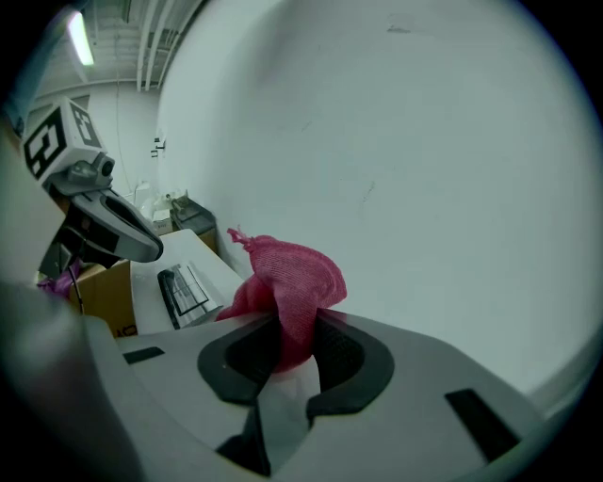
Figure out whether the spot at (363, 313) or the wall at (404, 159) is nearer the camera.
wall at (404, 159)
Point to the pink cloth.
(288, 278)
